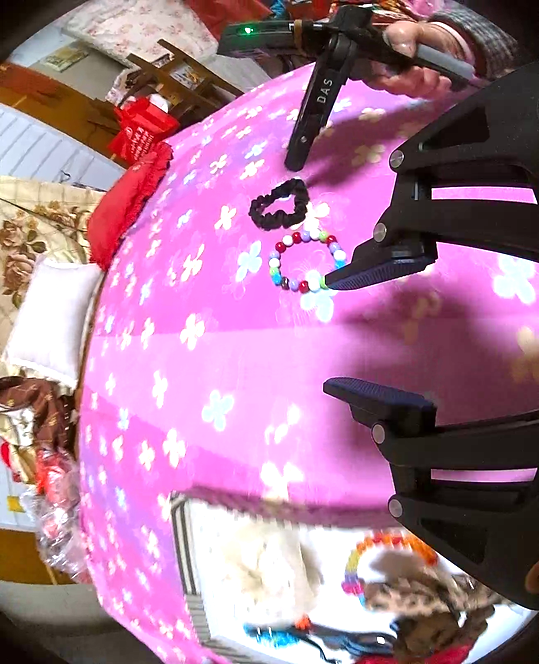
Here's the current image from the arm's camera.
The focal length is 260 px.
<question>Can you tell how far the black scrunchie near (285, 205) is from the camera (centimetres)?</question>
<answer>The depth of the black scrunchie near (285, 205) is 23.9 centimeters.</answer>
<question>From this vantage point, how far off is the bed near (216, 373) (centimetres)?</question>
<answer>The distance from the camera to the bed near (216, 373) is 23.0 centimeters.</answer>
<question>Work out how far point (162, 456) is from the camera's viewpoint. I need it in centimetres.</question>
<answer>The depth of point (162, 456) is 24.6 centimeters.</answer>
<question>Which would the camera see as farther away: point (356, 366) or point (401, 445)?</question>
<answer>Comparing point (356, 366) with point (401, 445), the object at greater depth is point (356, 366).</answer>
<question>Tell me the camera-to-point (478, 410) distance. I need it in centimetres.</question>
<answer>From the viewpoint of this photo, point (478, 410) is 10.9 centimeters away.</answer>
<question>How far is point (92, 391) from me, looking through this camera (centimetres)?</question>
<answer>Point (92, 391) appears at a camera distance of 42.2 centimeters.</answer>
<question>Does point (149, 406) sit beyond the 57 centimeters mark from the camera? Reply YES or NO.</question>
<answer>NO</answer>
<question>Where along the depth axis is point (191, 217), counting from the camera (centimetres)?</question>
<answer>The range from the camera to point (191, 217) is 34.6 centimeters.</answer>
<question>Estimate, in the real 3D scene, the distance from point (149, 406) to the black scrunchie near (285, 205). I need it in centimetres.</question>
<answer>In the real scene, point (149, 406) and the black scrunchie near (285, 205) are separated by 28.0 centimeters, point to point.</answer>
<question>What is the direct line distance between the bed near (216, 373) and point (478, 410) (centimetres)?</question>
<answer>The direct distance between the bed near (216, 373) and point (478, 410) works out to 21.1 centimeters.</answer>
